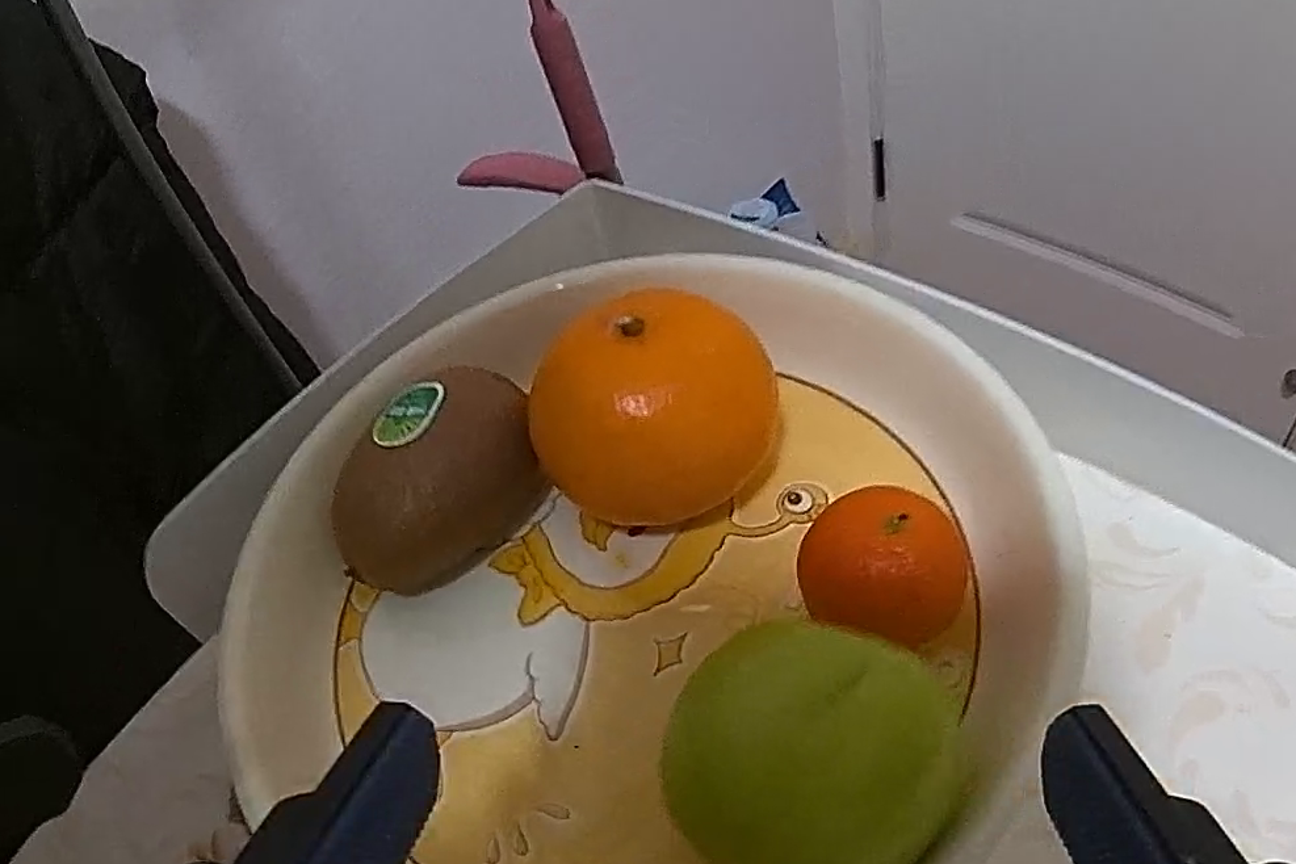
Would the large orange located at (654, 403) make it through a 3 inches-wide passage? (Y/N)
Y
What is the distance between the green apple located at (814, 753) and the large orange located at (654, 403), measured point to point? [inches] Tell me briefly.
Straight line: 3.4 inches.
